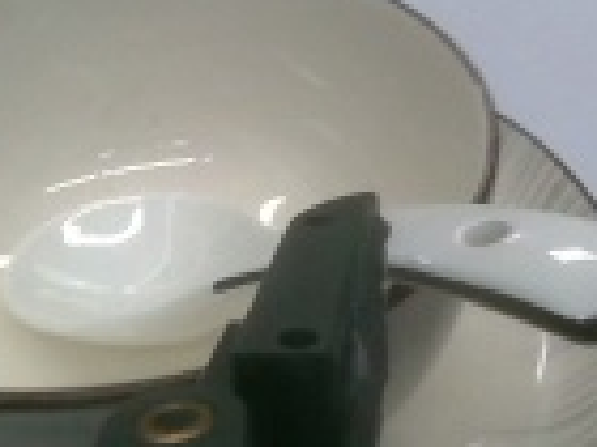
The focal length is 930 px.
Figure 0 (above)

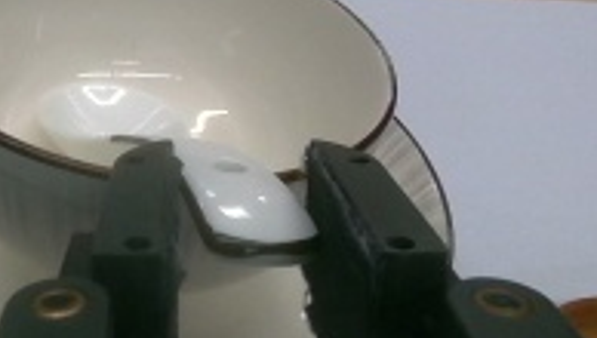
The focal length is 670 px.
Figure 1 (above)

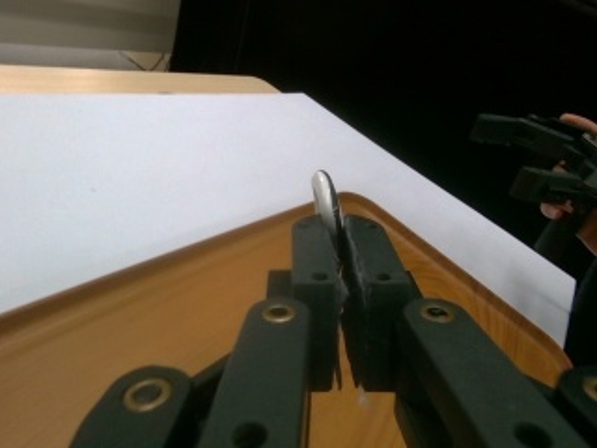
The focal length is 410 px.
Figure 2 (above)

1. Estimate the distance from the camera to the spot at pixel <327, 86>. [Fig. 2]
133.4 cm
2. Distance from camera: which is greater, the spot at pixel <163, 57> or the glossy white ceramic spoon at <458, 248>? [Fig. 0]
the spot at pixel <163, 57>
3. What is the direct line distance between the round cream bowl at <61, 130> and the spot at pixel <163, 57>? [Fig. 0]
2.4 cm
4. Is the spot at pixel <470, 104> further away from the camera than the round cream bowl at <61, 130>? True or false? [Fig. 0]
false
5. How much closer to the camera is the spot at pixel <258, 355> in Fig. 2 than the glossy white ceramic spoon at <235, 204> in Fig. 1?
3.5 cm
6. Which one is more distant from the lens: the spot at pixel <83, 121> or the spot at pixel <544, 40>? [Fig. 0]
the spot at pixel <544, 40>
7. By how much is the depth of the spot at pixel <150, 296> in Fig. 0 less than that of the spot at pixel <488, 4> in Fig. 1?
23.6 cm
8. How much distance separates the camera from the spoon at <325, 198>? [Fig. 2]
11.8 cm
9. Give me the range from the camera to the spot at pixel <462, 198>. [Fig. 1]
26.0 cm
